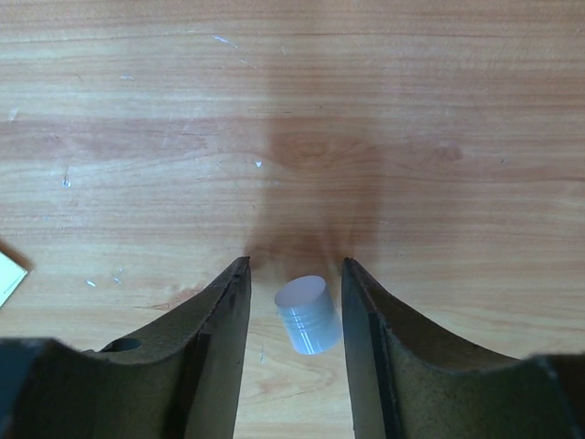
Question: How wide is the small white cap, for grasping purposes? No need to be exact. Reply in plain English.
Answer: The width of the small white cap is 18 millimeters.

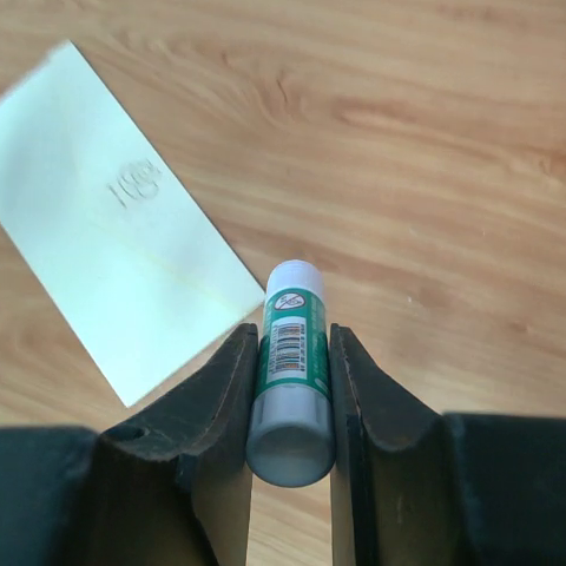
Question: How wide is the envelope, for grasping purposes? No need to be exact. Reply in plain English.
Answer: The width of the envelope is 110 millimeters.

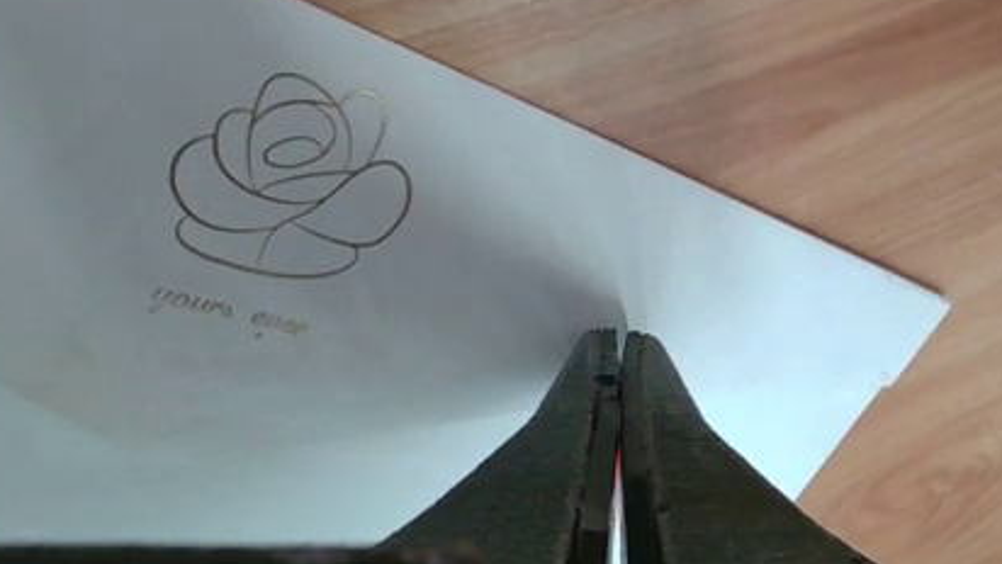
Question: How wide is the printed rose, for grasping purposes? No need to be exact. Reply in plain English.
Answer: The width of the printed rose is 26 millimeters.

